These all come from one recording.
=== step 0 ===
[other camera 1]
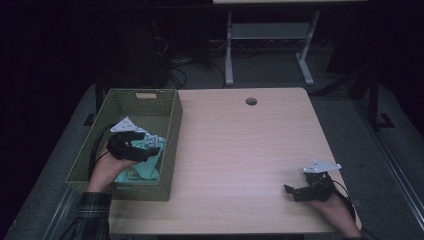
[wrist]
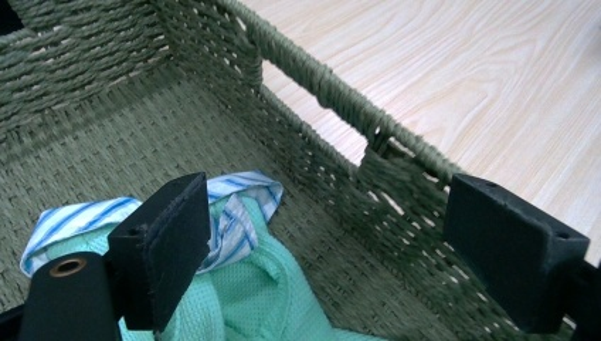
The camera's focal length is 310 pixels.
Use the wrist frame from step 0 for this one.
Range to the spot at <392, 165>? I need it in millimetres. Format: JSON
{"result_mm": 131}

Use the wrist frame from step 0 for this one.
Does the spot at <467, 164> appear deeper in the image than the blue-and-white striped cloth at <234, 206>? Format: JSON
{"result": true}

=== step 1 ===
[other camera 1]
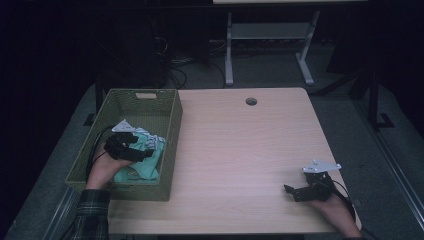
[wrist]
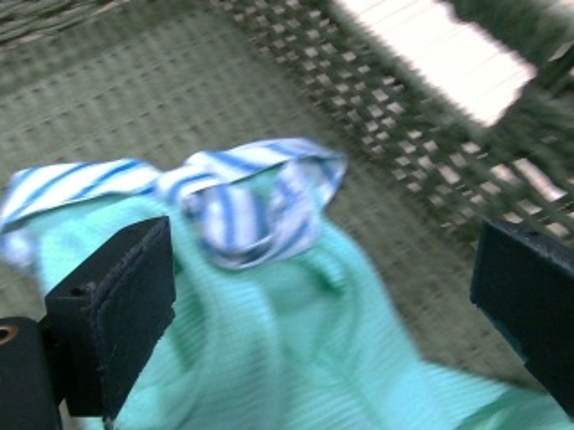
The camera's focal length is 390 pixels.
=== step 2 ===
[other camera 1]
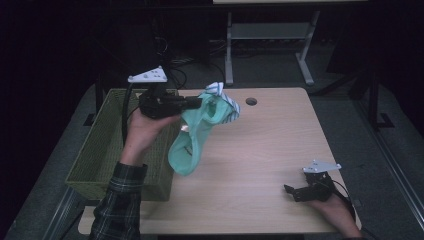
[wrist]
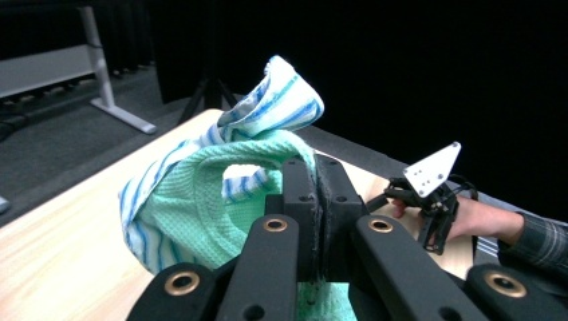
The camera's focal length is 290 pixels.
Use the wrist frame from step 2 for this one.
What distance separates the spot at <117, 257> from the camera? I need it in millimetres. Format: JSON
{"result_mm": 375}

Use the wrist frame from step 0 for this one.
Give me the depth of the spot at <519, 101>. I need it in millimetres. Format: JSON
{"result_mm": 299}

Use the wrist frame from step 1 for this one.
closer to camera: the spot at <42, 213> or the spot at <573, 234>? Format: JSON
{"result": "spot at <573, 234>"}

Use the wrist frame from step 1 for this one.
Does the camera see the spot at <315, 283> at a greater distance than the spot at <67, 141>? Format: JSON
{"result": false}

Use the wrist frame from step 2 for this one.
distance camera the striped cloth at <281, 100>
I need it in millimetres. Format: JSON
{"result_mm": 120}

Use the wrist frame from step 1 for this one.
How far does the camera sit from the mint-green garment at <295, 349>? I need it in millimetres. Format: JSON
{"result_mm": 157}

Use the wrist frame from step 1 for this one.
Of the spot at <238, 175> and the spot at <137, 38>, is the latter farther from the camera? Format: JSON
{"result": true}

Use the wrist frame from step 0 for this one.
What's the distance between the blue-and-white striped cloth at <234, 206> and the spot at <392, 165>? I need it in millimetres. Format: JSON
{"result_mm": 86}

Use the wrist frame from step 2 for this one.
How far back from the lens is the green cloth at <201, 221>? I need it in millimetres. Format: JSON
{"result_mm": 131}

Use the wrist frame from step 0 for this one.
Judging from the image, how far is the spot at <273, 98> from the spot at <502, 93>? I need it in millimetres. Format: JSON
{"result_mm": 249}

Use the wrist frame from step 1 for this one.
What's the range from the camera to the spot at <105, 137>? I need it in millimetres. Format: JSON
{"result_mm": 212}

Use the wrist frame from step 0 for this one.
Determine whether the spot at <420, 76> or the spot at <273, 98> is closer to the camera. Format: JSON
{"result": "spot at <273, 98>"}

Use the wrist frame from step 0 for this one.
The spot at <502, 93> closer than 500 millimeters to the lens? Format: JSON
{"result": true}

